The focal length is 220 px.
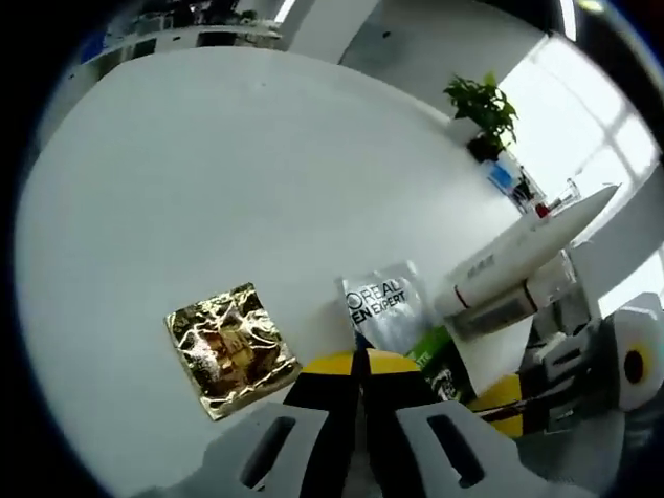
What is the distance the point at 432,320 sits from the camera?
0.168 m

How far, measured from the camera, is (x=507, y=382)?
97 mm

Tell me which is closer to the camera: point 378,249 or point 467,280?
point 467,280

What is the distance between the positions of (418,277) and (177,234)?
20.1 centimetres

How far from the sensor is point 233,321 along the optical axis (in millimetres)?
116

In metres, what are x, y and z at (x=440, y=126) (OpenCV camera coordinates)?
(0.471, -0.559, 0.801)

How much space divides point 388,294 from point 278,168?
152mm

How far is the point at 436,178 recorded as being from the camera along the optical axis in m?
0.353

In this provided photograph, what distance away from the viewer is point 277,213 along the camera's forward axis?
0.171 metres

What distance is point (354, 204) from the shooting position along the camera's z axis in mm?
214

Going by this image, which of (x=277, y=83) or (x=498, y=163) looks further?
(x=498, y=163)

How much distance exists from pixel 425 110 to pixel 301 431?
124.5 centimetres

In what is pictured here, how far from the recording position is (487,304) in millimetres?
145

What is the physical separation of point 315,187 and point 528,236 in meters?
0.185

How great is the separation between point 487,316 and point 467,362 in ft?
0.174

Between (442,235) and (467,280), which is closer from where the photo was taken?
(467,280)

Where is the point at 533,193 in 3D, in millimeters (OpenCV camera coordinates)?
(1372, -407, 1020)

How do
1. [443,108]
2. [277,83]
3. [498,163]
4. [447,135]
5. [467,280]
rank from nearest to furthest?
[467,280] → [277,83] → [498,163] → [447,135] → [443,108]

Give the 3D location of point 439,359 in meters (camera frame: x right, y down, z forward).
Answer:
(0.083, 0.087, 0.144)

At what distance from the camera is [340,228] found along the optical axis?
0.620 feet

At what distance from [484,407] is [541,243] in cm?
12.0

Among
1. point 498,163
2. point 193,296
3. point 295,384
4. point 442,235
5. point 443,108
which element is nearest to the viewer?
point 295,384

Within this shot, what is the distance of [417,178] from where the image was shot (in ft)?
1.037
